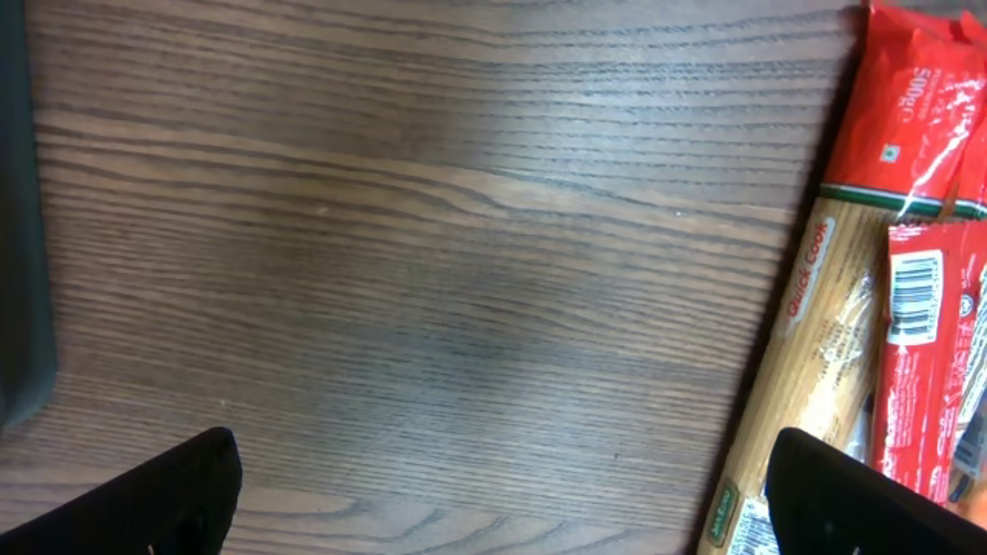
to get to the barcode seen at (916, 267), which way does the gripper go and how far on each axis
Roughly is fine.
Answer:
Right: 143mm; up: 2mm; forward: 82mm
